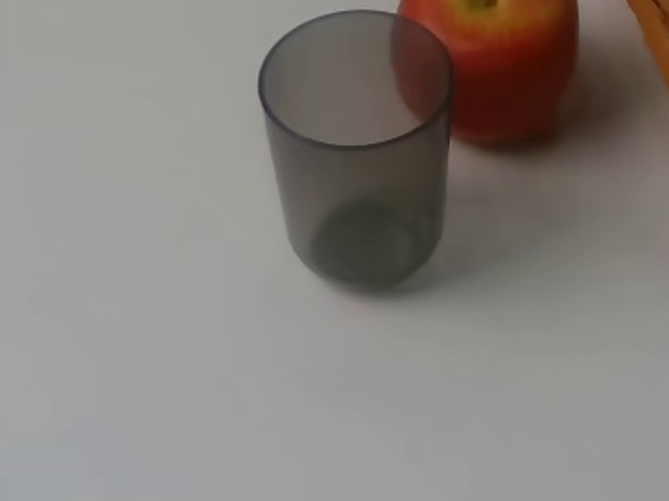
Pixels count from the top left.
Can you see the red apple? Yes.
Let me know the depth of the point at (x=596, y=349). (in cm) 43.5 centimetres.
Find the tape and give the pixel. Not in view.
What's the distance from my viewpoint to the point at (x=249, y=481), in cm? 40.8 centimetres.
